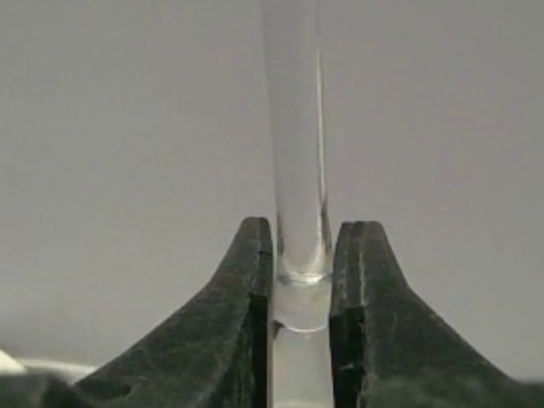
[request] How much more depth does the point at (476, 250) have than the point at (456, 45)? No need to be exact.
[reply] 9 cm
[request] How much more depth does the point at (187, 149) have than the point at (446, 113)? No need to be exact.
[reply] 7 cm
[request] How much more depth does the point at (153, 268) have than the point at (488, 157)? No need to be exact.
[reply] 14 cm
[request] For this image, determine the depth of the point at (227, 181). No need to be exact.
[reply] 51 cm
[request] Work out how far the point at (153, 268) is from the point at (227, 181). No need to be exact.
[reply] 11 cm
